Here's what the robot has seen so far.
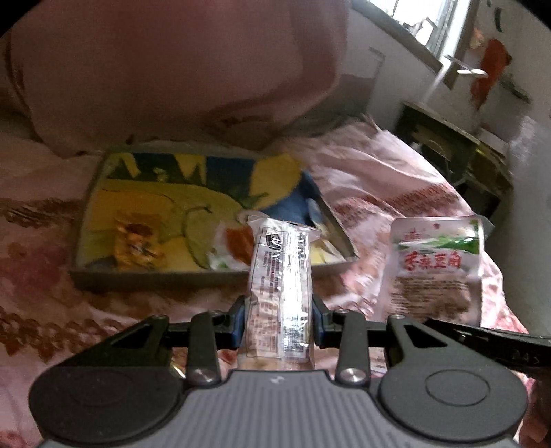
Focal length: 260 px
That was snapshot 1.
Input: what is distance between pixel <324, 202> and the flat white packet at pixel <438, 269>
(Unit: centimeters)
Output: 24.6
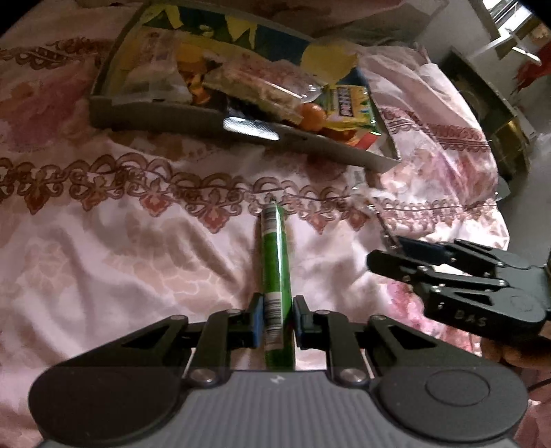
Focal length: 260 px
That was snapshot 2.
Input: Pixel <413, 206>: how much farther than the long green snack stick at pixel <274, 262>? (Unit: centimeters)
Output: 17.7
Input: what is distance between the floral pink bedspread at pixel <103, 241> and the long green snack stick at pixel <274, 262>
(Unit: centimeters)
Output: 11.1
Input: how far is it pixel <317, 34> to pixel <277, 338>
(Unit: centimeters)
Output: 67.6
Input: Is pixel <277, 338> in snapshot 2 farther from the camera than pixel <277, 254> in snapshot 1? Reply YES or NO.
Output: NO
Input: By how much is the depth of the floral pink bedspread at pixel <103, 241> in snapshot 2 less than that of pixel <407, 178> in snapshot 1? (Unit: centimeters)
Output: 37.2
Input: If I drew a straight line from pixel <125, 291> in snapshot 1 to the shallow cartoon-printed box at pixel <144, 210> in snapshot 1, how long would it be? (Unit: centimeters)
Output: 13.1
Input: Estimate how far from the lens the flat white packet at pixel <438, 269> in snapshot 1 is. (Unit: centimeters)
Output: 19.4
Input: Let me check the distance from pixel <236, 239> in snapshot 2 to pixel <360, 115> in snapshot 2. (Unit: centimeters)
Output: 18.4
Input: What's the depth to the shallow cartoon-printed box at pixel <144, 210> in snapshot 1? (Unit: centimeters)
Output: 31.5
